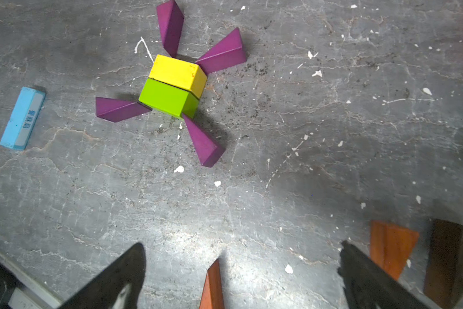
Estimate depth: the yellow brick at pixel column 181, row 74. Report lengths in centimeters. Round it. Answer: ~23 centimeters.
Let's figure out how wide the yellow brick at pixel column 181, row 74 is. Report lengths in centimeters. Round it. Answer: ~3 centimeters.
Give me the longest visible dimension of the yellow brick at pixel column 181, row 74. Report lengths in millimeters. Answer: ~65 millimeters.
